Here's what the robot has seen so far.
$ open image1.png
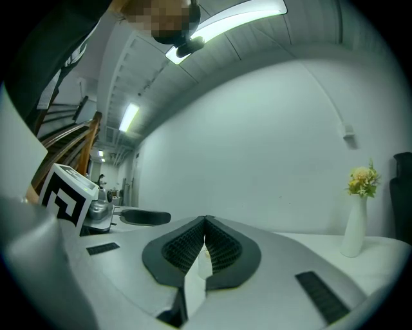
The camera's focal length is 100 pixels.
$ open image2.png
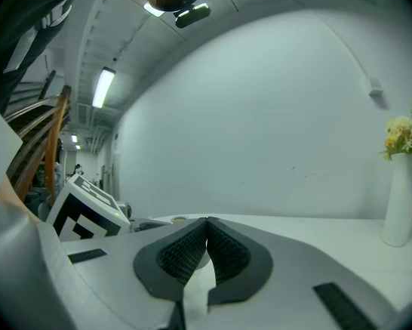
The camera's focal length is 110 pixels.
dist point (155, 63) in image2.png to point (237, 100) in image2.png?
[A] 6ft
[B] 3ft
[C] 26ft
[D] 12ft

A

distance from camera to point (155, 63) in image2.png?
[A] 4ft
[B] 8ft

A

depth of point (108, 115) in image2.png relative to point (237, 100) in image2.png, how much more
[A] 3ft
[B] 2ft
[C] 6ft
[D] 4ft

C

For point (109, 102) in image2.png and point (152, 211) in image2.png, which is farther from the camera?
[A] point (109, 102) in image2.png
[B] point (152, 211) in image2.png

A

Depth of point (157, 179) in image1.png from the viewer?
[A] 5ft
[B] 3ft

A

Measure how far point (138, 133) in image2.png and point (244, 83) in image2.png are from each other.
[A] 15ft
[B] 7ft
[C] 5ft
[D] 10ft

C

